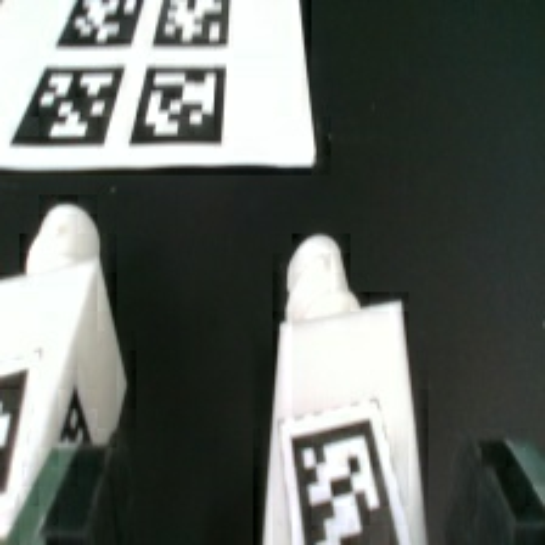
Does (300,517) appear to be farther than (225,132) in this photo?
No

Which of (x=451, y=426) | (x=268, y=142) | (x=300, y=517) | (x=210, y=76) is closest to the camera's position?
(x=300, y=517)

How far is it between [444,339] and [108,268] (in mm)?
139

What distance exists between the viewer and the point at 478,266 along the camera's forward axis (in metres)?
0.168

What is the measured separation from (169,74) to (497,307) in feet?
0.620

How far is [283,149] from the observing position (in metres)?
0.203

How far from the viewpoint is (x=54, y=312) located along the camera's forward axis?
106 mm

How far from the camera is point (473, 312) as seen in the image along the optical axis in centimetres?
15.7

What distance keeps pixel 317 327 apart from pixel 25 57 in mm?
232

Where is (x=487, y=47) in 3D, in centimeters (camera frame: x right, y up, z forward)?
(14.0, 8.2, 25.5)

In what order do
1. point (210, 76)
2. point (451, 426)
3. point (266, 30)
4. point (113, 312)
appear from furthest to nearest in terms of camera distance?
point (266, 30)
point (210, 76)
point (113, 312)
point (451, 426)

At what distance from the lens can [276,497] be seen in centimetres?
8.5

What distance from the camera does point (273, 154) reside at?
0.660ft

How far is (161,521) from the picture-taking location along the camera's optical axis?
119 millimetres

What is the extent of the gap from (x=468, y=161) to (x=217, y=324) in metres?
0.139

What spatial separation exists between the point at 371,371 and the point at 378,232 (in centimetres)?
8.5

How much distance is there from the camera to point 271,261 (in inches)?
6.61

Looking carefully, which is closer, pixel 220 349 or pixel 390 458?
pixel 390 458

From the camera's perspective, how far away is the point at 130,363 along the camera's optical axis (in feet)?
0.473

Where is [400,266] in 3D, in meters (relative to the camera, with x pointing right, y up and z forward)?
(0.054, 0.000, 0.167)

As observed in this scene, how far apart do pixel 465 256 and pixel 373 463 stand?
10.7 centimetres

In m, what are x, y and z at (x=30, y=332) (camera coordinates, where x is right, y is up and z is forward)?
(-0.066, -0.010, 0.103)

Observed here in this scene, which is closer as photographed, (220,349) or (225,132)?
(220,349)
